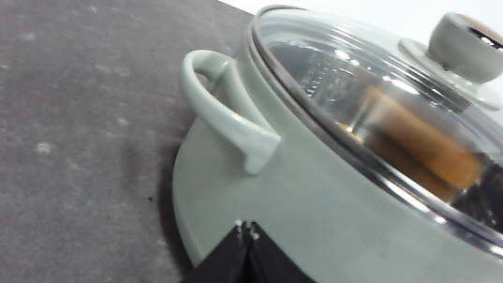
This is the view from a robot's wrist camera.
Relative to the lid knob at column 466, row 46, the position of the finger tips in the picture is lower.
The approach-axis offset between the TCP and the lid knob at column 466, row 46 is 5 inches.
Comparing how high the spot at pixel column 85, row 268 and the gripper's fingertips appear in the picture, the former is lower.
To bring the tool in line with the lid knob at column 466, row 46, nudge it right.
